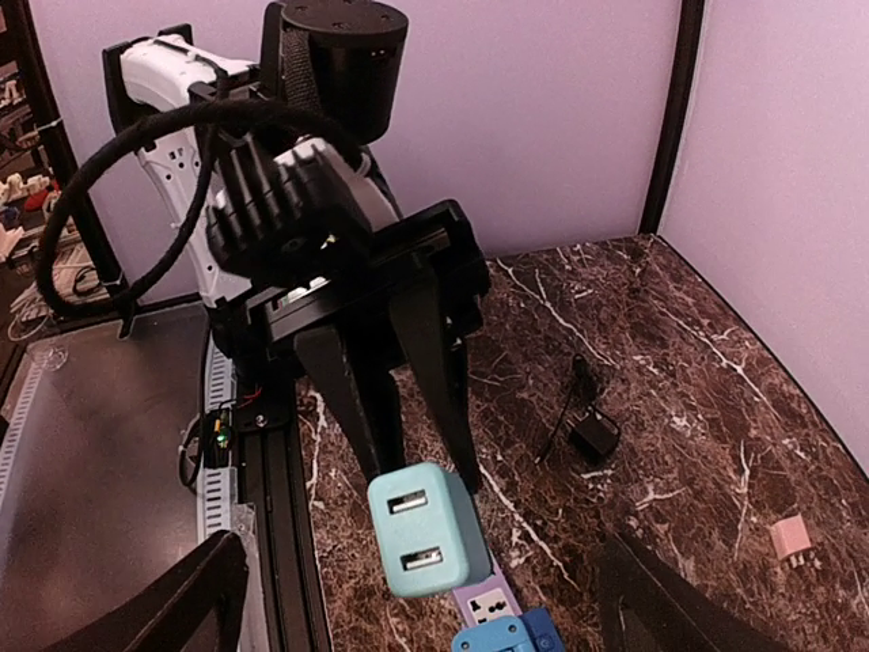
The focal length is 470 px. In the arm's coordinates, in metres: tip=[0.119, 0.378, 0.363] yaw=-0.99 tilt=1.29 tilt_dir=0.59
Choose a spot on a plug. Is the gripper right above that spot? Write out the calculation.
Plug: pixel (427, 523)
Spot straight below the gripper: (426, 602)
Error right in the picture ≈ 0.000 m
Error up in the picture ≈ 0.022 m
Picture right, in the arm's axes = (cos(yaw), sin(yaw)) = (cos(-0.99), sin(-0.99)) = (0.549, -0.836)
Picture up, in the arm's axes = (-sin(yaw), cos(yaw)) = (0.836, 0.549)
Move = error right × picture right + error up × picture up = 0.000 × (0.549, -0.836) + 0.022 × (0.836, 0.549) = (0.018, 0.012) m
Target = tip + move = (0.119, 0.378) + (0.018, 0.012) = (0.137, 0.390) m
Length of the move = √(0.018² + 0.012²) = 0.022 m
Lined up (within 0.02 m)? 0.022 ≥ 0.02, so no
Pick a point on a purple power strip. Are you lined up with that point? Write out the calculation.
Purple power strip: pixel (493, 598)
Spot straight below the gripper: (426, 602)
Error right in the picture ≈ 0.055 m
Error up in the picture ≈ 0.076 m
Picture right, in the arm's axes = (cos(yaw), sin(yaw)) = (cos(-0.99), sin(-0.99)) = (0.549, -0.836)
Picture up, in the arm's axes = (-sin(yaw), cos(yaw)) = (0.836, 0.549)
Move = error right × picture right + error up × picture up = 0.055 × (0.549, -0.836) + 0.076 × (0.836, 0.549) = (0.094, -0.004) m
Target = tip + move = (0.119, 0.378) + (0.094, -0.004) = (0.213, 0.374) m
Length of the move = √(0.094² + (-0.004)²) = 0.094 m
Lined up (within 0.02 m)? 0.094 ≥ 0.02, so no
